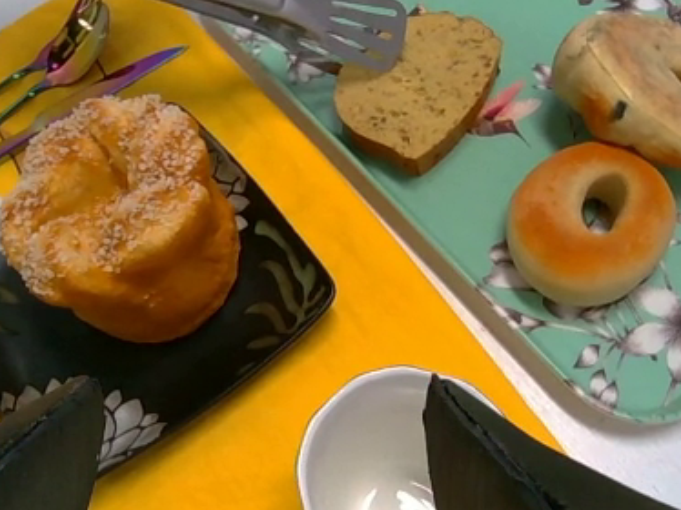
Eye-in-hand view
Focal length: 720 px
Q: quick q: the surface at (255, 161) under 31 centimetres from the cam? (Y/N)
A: N
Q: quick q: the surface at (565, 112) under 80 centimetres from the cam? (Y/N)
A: Y
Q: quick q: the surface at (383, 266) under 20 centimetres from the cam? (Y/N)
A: N
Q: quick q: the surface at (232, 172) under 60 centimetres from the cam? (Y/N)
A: Y
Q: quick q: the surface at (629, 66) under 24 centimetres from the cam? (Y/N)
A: N
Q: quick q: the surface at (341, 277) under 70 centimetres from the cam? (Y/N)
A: Y
